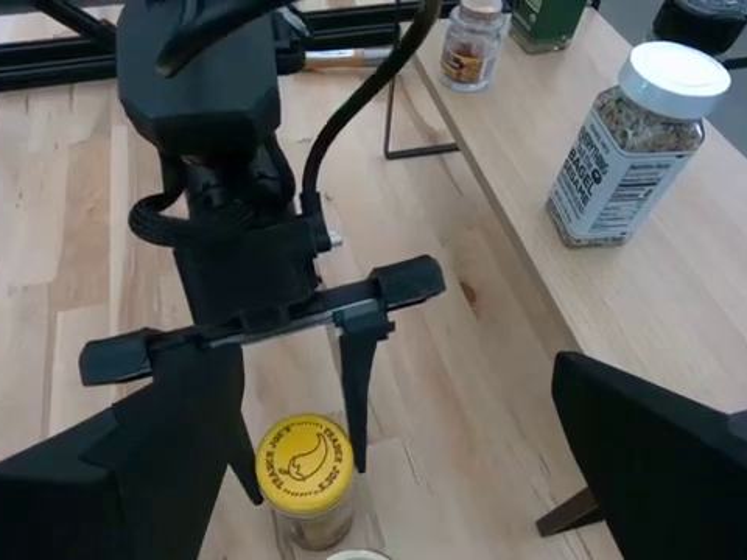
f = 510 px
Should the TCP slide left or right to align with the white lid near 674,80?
right

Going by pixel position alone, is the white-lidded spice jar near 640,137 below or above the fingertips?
above

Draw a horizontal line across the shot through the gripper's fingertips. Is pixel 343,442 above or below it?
below

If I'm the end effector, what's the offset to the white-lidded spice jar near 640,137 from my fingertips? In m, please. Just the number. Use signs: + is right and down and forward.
[0.126, -0.037, 0.153]

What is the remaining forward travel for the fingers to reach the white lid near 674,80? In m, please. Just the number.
0.146

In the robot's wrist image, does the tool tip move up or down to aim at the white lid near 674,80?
up

